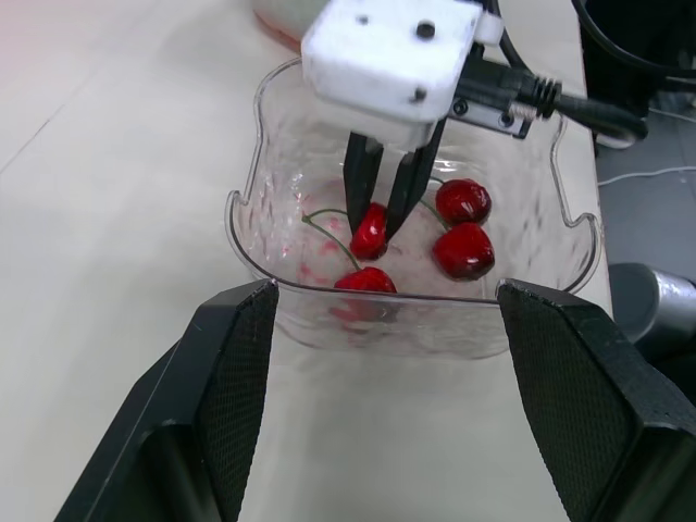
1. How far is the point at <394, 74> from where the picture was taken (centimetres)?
It's about 11.2 cm away.
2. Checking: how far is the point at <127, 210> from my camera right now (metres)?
Its depth is about 0.255 m.
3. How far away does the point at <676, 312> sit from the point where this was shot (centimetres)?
I'd say 34.2 cm.
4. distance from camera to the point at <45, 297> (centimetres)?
The point at <45, 297> sits about 22.2 cm away.
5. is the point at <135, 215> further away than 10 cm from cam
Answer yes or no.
Yes.
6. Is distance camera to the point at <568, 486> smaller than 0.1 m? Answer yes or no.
Yes.
